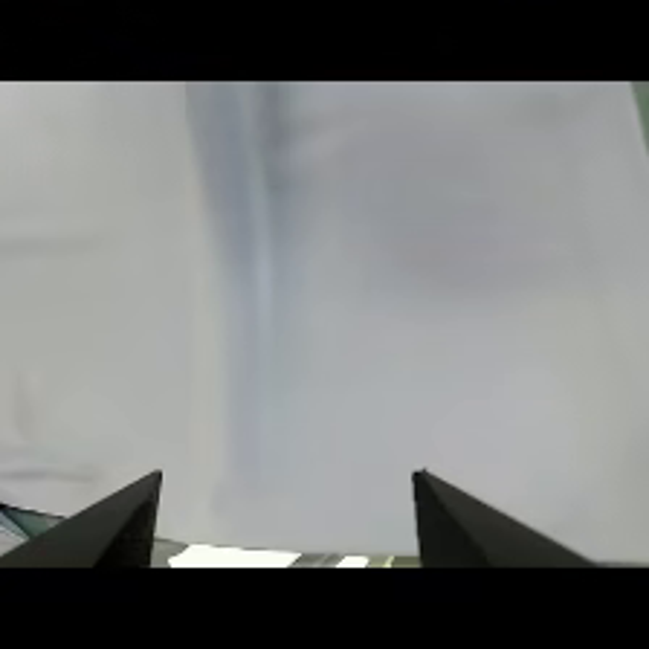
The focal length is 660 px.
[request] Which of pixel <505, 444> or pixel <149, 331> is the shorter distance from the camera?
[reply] pixel <505, 444>
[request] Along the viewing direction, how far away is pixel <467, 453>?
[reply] 250 mm
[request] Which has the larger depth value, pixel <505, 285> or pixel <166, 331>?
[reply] pixel <166, 331>
